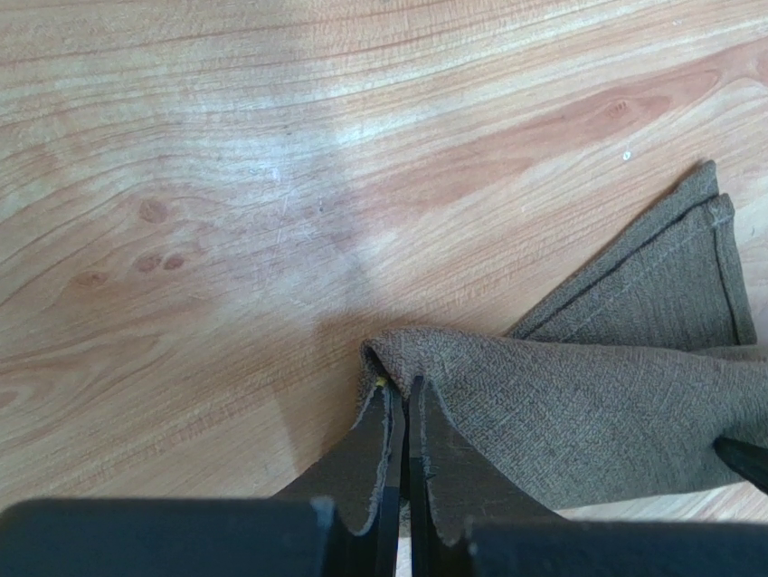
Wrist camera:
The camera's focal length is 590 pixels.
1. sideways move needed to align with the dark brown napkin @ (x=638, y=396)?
The off-center distance of the dark brown napkin @ (x=638, y=396) from the gripper centerline is 2.8 in right.
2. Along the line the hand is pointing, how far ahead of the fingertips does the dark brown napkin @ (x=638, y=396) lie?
Along where the gripper points, the separation between its tips and the dark brown napkin @ (x=638, y=396) is 0.7 in.
